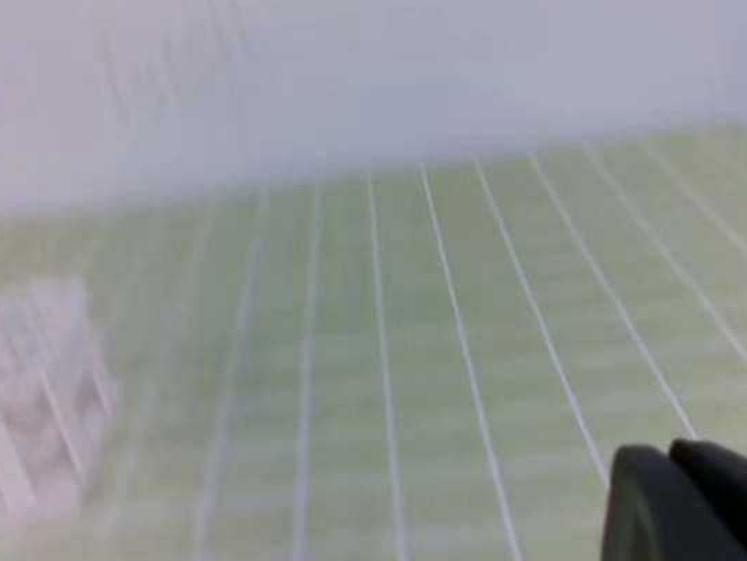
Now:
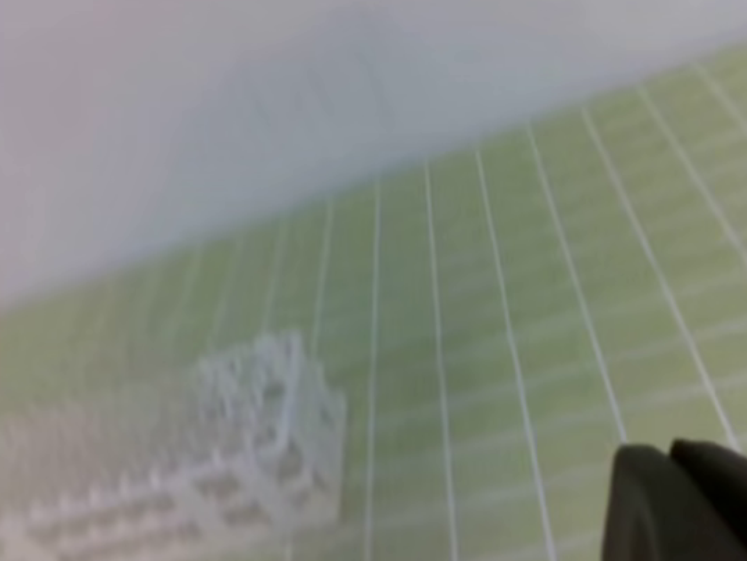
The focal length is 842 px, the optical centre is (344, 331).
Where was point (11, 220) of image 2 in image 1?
out of view
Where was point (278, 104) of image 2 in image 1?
[131, 119]
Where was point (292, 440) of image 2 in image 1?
[44, 394]
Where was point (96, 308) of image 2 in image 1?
out of view
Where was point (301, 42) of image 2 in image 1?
[168, 63]
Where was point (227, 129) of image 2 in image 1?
[72, 131]
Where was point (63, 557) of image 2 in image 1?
out of view
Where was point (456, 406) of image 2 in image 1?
[235, 405]
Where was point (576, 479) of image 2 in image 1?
[336, 478]
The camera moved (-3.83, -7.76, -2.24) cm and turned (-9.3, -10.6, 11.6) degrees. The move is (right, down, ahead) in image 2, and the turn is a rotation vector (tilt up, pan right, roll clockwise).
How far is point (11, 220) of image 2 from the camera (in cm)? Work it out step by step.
Match in image 1: out of view, so can't triangulate
Depth by eye ≈ 86.3 cm
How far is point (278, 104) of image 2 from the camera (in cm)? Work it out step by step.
Match in image 1: (131, 119)
Lens distortion: small
Without the rotation = (131, 119) rotated by (9.3, 10.6, -11.6) degrees = (231, 10)
Shift in y = 10 - 104 = -94 px
Pixels from centre = 10 - 331 = -321 px
Depth = (focal length * move down - pixels from centre * move ahead) / shift = (842 * (-7.76) - (-321) * (-2.24)) / (-94) = (-6533.92 - 719.04) / (-94) = -7252.96 / (-94) = 77.2 cm
